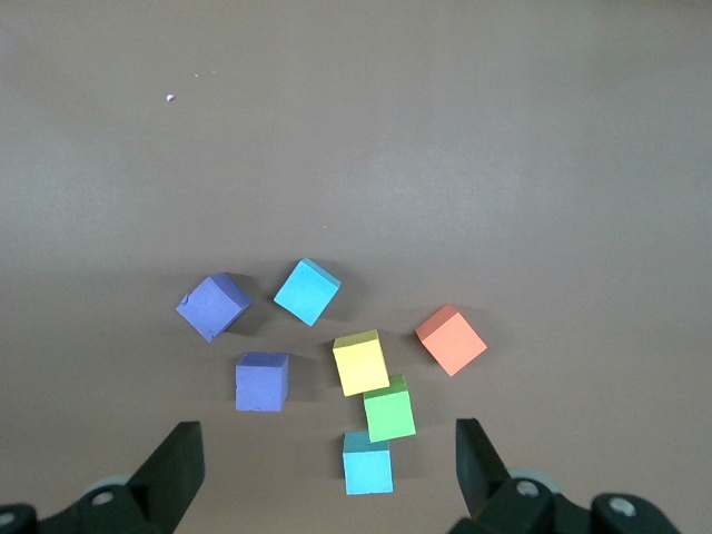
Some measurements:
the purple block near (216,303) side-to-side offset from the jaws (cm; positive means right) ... -16.0
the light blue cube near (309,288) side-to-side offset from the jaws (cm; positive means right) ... -4.6
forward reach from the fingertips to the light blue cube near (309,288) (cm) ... 36.6
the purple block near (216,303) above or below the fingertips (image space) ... above
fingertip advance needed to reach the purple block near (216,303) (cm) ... 36.3
